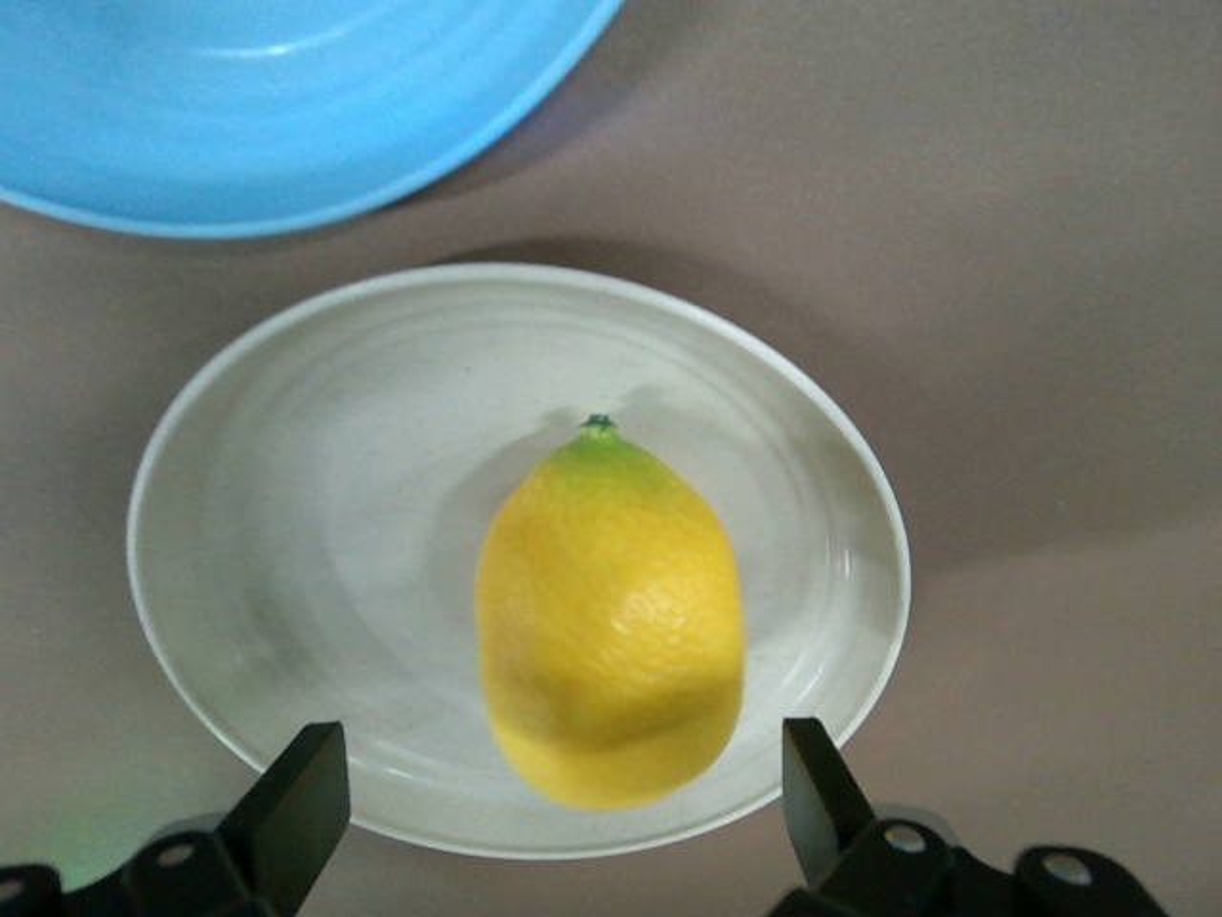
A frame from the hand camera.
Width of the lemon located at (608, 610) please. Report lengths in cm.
6.3 cm.

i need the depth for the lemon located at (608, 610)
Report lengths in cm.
16.2 cm.

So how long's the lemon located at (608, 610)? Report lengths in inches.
3.7 in.

